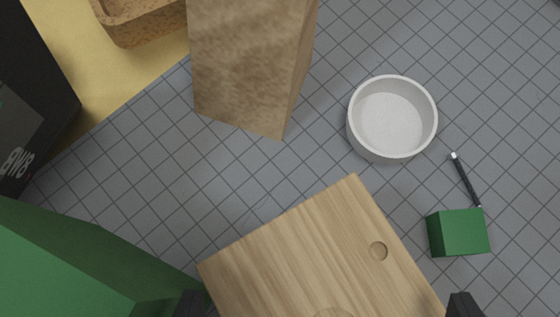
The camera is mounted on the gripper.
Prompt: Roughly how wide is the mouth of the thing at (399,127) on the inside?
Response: Approx. 43 mm.

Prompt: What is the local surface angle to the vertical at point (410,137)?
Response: Approx. 90°.

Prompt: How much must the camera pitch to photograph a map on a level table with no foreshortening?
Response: Approx. 16°.

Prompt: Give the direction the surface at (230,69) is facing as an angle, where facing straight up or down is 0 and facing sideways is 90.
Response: Approx. 70°.

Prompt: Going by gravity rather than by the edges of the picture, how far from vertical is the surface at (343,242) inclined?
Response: Approx. 90°.

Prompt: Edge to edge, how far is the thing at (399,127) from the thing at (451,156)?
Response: Approx. 14 mm.

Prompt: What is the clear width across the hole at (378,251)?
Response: Approx. 7 mm.

